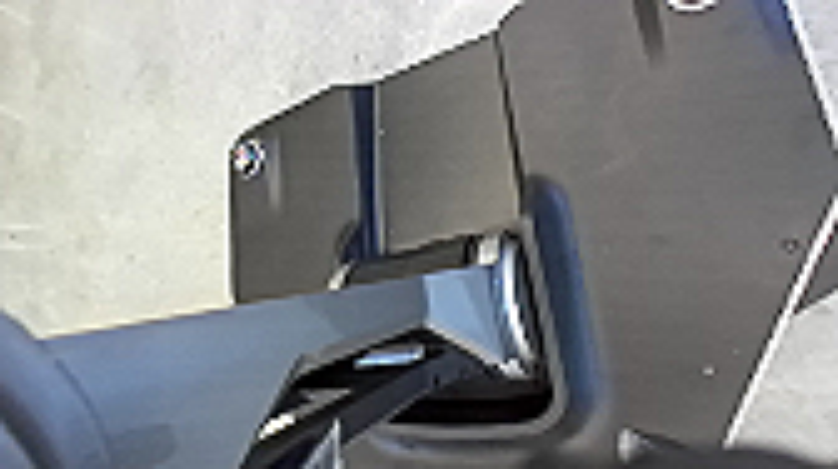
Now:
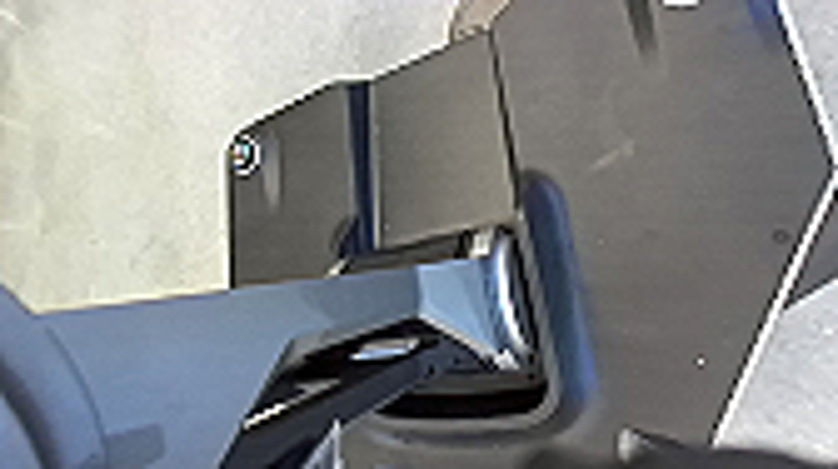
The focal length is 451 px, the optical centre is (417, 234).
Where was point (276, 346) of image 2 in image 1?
[286, 361]
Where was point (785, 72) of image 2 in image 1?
[795, 76]
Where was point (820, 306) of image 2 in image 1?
[827, 312]
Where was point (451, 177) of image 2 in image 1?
[455, 180]
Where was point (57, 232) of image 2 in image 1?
[59, 233]
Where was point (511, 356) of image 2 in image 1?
[515, 363]
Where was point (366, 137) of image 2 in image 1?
[370, 140]
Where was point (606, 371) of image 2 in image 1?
[612, 379]
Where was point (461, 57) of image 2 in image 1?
[464, 61]
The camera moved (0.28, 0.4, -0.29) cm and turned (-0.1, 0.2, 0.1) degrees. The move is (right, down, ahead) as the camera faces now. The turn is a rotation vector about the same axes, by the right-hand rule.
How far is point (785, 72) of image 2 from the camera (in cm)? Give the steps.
In image 1: (795, 76)
Lens distortion: small
Without the rotation = (795, 76) rotated by (0.1, -0.2, -0.1) degrees = (792, 75)
Disparity in x = 792 - 785 = 7 px, too small to triangulate
Estimated depth ≈ 33.9 cm
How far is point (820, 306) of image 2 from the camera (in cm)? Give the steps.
In image 1: (827, 312)
Lens distortion: small
Without the rotation = (827, 312) rotated by (0.1, -0.2, -0.1) degrees = (824, 310)
Disparity in x = 824 - 820 = 4 px, too small to triangulate
Estimated depth ≈ 53.5 cm
